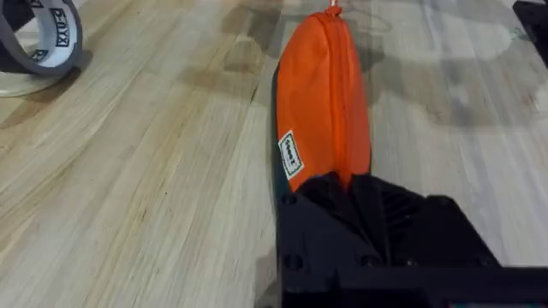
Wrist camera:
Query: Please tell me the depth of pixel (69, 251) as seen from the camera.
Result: It's about 23.5 centimeters away.
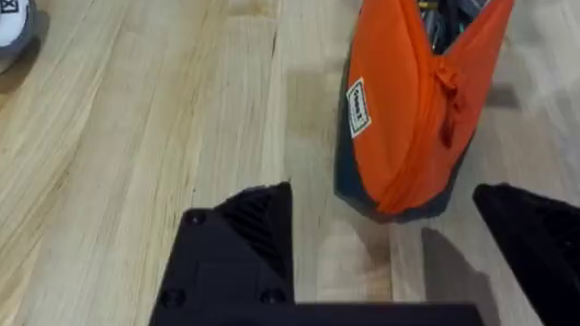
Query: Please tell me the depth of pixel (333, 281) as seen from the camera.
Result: It's about 25.4 centimeters away.
